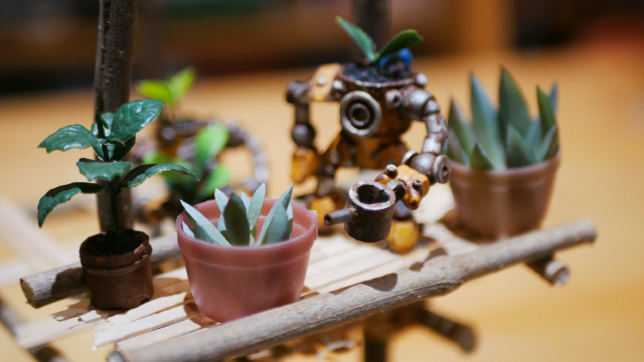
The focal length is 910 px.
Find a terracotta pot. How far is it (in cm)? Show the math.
Position in the image: (248, 266)
Opposite edges: (189, 281), (310, 251)
Apparent span = √((310 - 189)² + (281 - 251)²) = 125 px
Physical span ≈ 3.0 cm
Depth = focal length · physical span / apparent span = 910 · 3.0 / 125 = 21.8 cm
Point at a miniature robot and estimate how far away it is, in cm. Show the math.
Position in the image: (371, 144)
Opposite edges: (315, 71), (418, 238)
Apparent span = √((418 - 315)² + (238 - 71)²) = 196 px
Physical span ≈ 5.7 cm
Depth = focal length · physical span / apparent span = 910 · 5.7 / 196 = 26.5 cm
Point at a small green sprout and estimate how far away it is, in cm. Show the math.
Position in the image: (107, 154)
Opposite edges: (38, 208), (161, 108)
Apparent span = √((161 - 38)² + (208 - 108)²) = 159 px
Physical span ≈ 3.9 cm
Depth = focal length · physical span / apparent span = 910 · 3.9 / 159 = 22.3 cm
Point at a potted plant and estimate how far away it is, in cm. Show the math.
Position in the image: (119, 244)
Opposite edges: (107, 114), (115, 307)
Apparent span = √((115 - 107)² + (307 - 114)²) = 193 px
Physical span ≈ 4.8 cm
Depth = focal length · physical span / apparent span = 910 · 4.8 / 193 = 22.6 cm
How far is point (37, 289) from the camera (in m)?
0.23
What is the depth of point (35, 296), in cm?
23.5
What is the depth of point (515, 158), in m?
0.27
